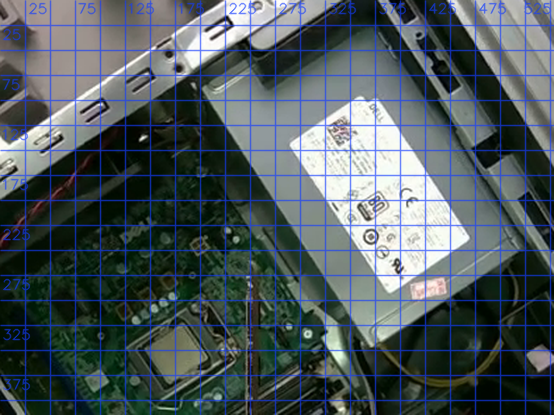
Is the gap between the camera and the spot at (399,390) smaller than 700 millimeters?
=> yes
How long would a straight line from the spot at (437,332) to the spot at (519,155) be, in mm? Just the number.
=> 196
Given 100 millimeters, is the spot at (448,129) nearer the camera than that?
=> no
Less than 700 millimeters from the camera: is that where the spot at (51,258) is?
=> yes
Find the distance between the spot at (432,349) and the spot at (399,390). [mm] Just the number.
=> 37
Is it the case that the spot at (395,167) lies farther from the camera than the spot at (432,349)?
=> no
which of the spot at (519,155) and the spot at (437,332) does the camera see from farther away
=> spot at (437,332)
